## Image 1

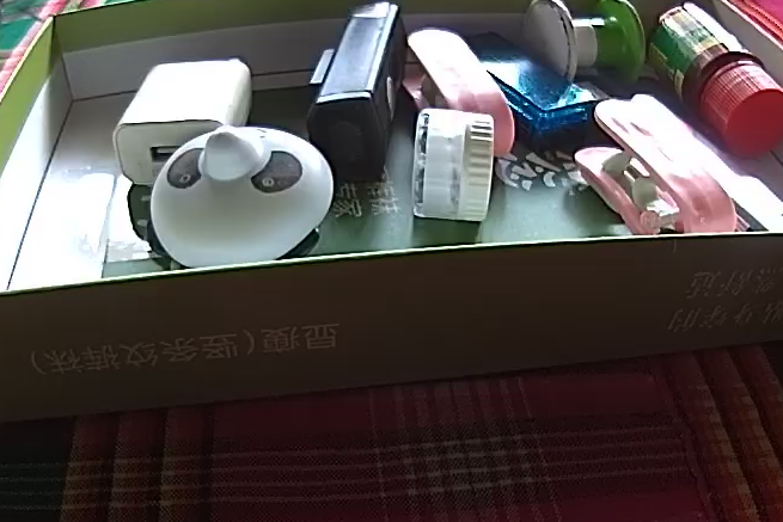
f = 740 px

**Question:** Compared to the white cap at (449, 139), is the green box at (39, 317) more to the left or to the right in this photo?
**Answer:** Left

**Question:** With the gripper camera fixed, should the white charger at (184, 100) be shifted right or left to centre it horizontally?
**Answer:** Right

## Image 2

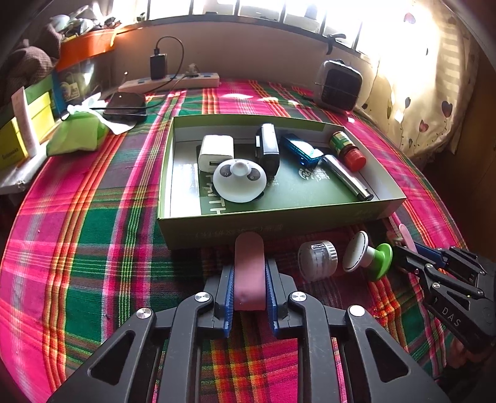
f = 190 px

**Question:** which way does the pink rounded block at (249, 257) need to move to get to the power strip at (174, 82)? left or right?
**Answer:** Left

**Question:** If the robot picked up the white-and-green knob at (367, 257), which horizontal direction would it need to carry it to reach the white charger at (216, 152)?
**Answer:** Left

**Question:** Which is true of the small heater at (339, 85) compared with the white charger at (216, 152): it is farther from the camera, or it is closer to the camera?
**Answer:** Farther

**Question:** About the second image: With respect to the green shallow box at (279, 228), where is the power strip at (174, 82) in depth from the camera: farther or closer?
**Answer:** Farther

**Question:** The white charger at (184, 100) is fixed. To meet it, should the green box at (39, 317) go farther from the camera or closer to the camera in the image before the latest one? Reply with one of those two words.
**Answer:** Farther

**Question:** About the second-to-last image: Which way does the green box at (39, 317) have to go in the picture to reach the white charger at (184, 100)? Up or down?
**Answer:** Up

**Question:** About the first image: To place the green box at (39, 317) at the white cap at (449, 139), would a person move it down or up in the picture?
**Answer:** Up

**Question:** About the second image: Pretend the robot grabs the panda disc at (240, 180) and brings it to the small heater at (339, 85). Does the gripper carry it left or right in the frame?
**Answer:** Right

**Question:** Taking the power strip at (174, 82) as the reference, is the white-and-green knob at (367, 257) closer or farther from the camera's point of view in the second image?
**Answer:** Closer

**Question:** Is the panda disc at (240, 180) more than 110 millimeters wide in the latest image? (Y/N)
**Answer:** N

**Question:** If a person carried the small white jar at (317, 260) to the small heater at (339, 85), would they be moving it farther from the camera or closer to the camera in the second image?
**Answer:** Farther

